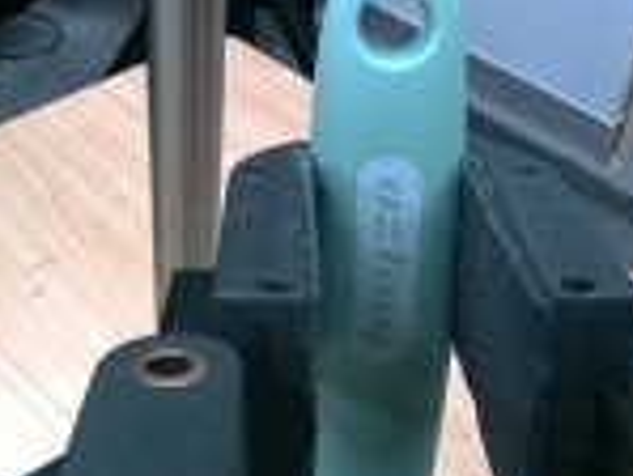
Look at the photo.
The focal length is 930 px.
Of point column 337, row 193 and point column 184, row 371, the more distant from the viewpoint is point column 337, row 193.
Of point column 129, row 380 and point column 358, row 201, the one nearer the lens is point column 129, row 380.
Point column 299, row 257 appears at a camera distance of 0.08 m.
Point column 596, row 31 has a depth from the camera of 1.59 m.
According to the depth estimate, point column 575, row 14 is 1.60 m from the camera.
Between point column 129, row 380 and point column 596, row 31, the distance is 1.64 m.
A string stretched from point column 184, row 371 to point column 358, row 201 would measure 0.04 m.
